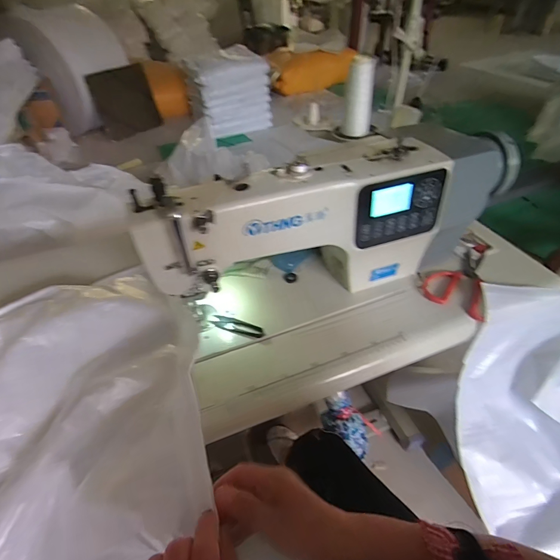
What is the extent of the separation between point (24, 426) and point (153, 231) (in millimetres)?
309

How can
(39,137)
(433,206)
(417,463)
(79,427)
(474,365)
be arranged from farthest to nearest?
(39,137), (417,463), (474,365), (433,206), (79,427)

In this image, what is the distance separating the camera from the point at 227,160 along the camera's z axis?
5.728 ft

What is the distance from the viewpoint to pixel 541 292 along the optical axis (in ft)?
1.958

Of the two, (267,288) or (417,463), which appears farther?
(417,463)

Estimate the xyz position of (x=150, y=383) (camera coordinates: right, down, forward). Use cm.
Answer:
(-17.9, 14.3, 45.7)

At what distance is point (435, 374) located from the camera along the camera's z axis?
0.808 metres

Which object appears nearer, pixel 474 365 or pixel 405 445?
pixel 474 365

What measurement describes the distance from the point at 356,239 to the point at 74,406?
0.461 meters

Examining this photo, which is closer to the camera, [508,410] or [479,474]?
[479,474]

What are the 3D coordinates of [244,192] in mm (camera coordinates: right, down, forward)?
(-48, -118, 451)

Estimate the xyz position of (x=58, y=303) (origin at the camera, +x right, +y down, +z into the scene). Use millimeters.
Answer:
(-357, 38, 531)

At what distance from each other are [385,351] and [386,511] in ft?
0.840

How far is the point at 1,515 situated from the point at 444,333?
0.632 metres

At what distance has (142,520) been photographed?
0.323m

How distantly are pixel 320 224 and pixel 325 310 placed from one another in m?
0.184

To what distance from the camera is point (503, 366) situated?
24.35 inches

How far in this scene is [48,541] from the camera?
0.376m

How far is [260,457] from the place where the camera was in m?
1.062

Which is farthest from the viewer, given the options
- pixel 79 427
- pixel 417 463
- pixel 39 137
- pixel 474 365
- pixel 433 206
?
pixel 39 137

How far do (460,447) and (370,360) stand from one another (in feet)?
0.812

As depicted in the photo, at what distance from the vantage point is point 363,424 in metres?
0.695

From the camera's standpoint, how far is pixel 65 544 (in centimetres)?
37.9
